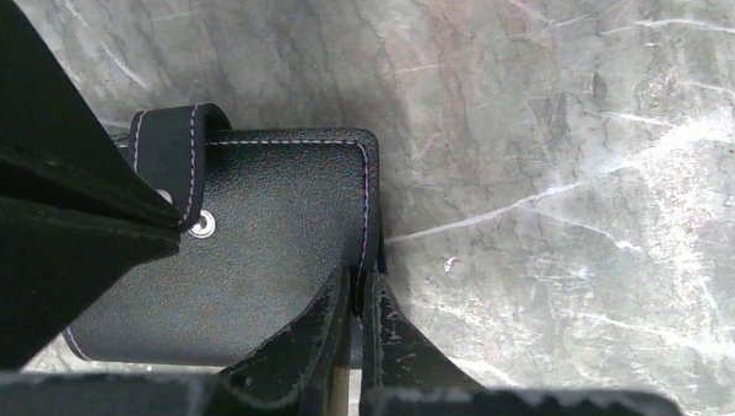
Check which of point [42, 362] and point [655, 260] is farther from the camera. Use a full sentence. Seen from the camera, of point [42, 362] and point [655, 260] the further one is point [42, 362].
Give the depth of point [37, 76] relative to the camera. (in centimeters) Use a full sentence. From the viewpoint of this photo, point [37, 76] is 7.4 centimeters away.
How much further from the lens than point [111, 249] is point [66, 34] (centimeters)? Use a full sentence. Along the optical axis, point [66, 34] lies beyond point [111, 249] by 6.8 centimeters.
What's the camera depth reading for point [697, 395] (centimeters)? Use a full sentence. From the viewpoint of this photo, point [697, 395] is 15.8 centimeters away.
